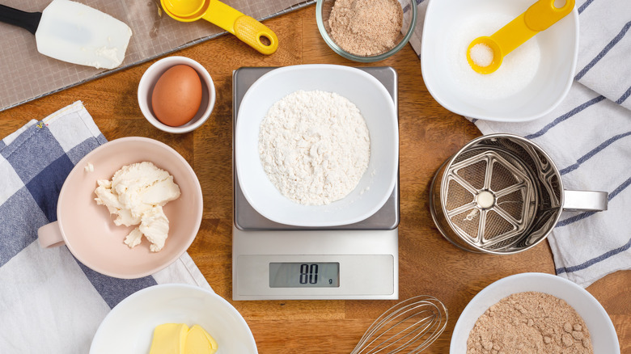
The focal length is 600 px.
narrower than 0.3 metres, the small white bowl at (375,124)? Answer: Yes.
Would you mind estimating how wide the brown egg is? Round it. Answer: 0.04 metres.
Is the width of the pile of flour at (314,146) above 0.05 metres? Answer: Yes.
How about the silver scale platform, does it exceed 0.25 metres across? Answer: No.
